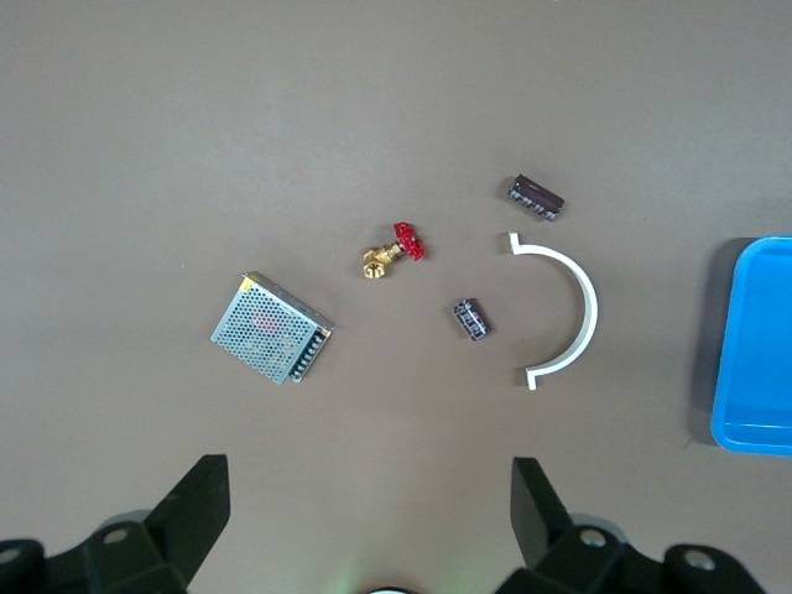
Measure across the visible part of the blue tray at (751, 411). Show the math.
True size ≈ 25.3 cm
Edge pixels: (751, 244), (751, 452)
Apparent size = 452 − 244 = 208 px
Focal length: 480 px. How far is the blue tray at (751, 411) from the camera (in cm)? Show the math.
Depth = focal length × true size / apparent size = 480 × 25.3 / 208 = 58.4 cm
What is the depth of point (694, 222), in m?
0.565
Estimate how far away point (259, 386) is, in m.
0.658
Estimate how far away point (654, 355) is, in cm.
59.9
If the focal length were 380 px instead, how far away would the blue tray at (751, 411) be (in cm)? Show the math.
Depth = focal length × true size / apparent size = 380 × 25.3 / 208 = 46.2 cm
